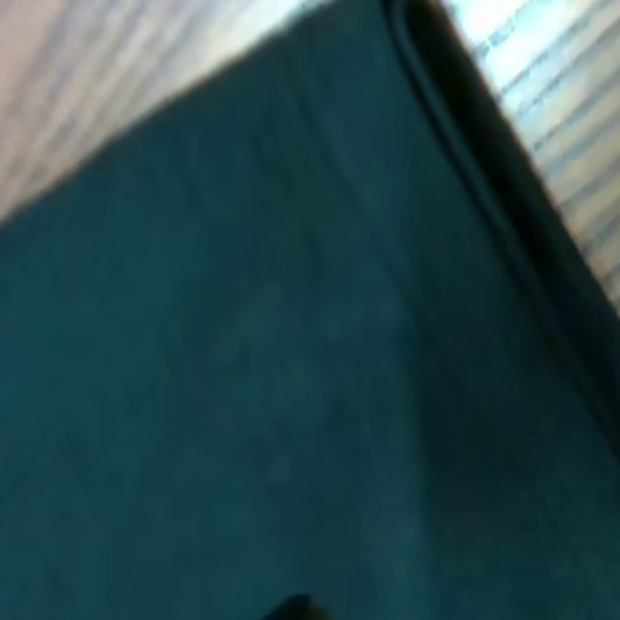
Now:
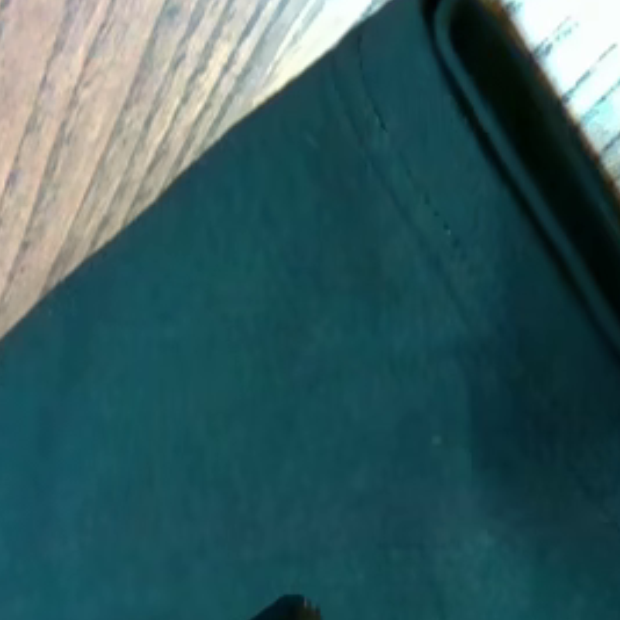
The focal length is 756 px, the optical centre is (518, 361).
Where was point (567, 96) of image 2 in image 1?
[501, 96]
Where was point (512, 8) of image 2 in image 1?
[451, 9]
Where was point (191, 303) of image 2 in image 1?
[91, 290]
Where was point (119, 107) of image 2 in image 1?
[19, 80]
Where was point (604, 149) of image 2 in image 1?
[534, 148]
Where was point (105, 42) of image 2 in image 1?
[8, 9]
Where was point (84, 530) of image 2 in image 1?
out of view
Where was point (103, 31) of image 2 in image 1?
out of view
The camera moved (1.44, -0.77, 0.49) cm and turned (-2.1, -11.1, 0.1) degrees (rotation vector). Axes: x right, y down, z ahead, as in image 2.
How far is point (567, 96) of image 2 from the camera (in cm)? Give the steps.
Match in image 1: (501, 96)
Lens distortion: small
With the camera's turn undone = (501, 96) rotated by (2.1, 11.1, -0.1) degrees = (649, 60)
Disparity in x = 649 − 567 = 82 px
Pixels from centre = 649 − 518 = 131 px
Depth = (focal length × move right − pixels from centre × move ahead) ÷ disparity = (756 × 1.44 − 131 × 0.49) ÷ 82 = (1088.64 − 64.19) ÷ 82 = 1024.45 ÷ 82 = 12.5 cm
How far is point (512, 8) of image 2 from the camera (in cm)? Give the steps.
Match in image 1: (451, 9)
Lens distortion: small
With the camera's turn undone = (451, 9) rotated by (2.1, 11.1, -0.1) degrees = (597, -26)
Disparity in x = 597 − 512 = 85 px
Pixels from centre = 597 − 518 = 79 px
Depth = (focal length × move right − pixels from centre × move ahead) ÷ disparity = (756 × 1.44 − 79 × 0.49) ÷ 85 = (1088.64 − 38.71) ÷ 85 = 1049.93 ÷ 85 = 12.4 cm
